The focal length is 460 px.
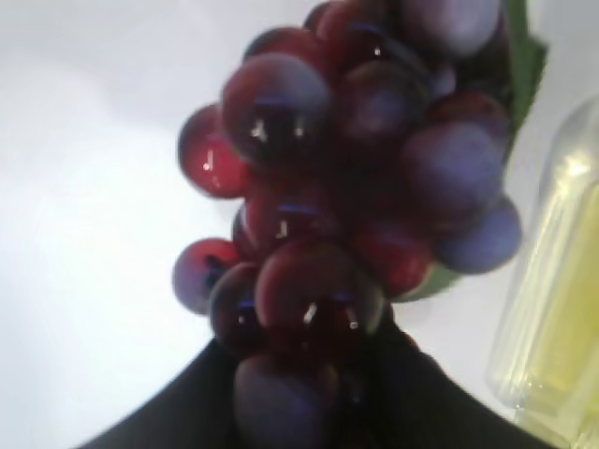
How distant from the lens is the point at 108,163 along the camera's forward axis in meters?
0.190

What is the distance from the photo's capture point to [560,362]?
216mm

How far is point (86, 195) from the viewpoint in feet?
0.646

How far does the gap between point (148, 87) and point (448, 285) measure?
0.150 m

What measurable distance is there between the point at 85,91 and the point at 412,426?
168 millimetres

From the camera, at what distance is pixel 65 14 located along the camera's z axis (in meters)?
0.168

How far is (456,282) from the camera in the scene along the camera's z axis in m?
0.203

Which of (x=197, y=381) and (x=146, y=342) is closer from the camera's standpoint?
(x=197, y=381)

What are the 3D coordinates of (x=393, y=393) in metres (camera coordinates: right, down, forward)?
(0.016, 0.031, 0.077)

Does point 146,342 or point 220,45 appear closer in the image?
point 220,45

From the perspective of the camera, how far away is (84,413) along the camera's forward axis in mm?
248

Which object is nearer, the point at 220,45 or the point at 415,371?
the point at 415,371

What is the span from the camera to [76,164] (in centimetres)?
19.1

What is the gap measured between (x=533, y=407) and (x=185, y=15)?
23.6 centimetres

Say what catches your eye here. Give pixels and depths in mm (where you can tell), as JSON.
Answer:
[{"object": "grapes", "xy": [356, 187]}, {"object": "bottle", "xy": [557, 299], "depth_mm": 203}]

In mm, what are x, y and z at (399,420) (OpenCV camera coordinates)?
(15, 32, 70)

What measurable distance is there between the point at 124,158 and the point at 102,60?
0.038m

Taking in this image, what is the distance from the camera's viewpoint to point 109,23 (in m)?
0.168
